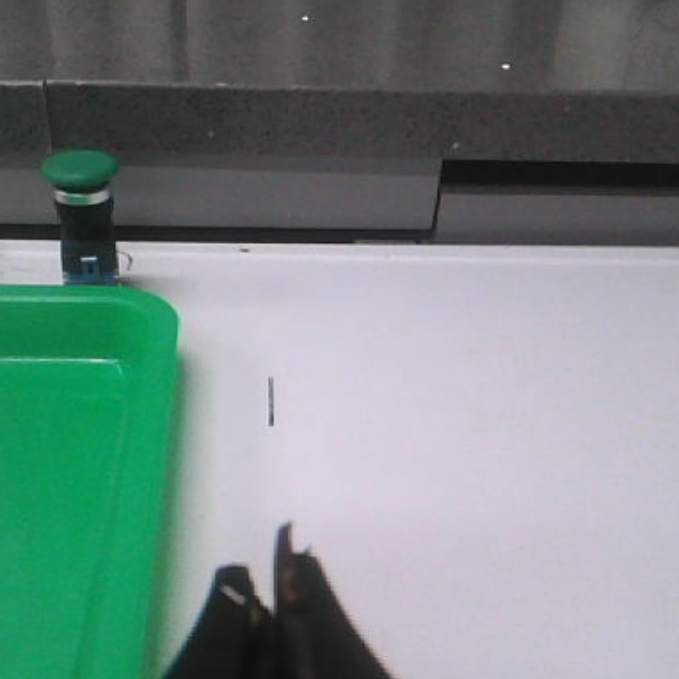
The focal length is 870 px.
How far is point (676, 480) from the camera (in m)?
0.359
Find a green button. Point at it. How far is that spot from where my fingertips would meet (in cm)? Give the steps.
Where the fingertips would meet: pixel (276, 630), depth ≈ 11.7 cm
Green button: pixel (71, 169), depth ≈ 43.2 cm
Forward = object depth - fingertip depth = 43.2 - 11.7 = 31.5 cm
Right of the fingertips ≈ -9.3 cm
Down from the fingertips ≈ -14.0 cm
Total distance = √(forward² + right² + down²) = √(31.5² + (-9.3)² + (-14.0)²) = 35.7 cm
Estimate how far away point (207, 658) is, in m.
0.087
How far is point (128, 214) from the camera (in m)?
0.528
